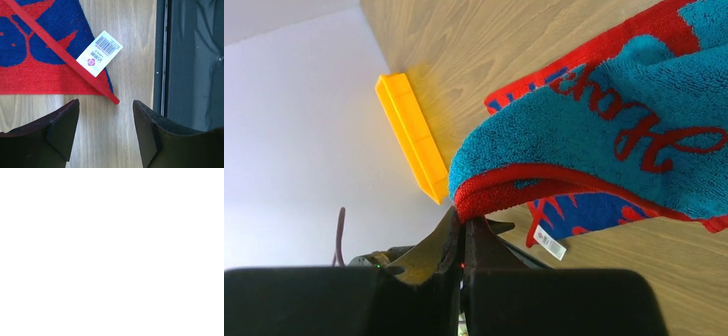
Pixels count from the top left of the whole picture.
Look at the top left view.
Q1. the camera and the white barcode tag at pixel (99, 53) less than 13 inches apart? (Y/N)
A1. Y

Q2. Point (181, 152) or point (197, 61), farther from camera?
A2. point (197, 61)

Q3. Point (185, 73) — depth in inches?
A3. 8.0

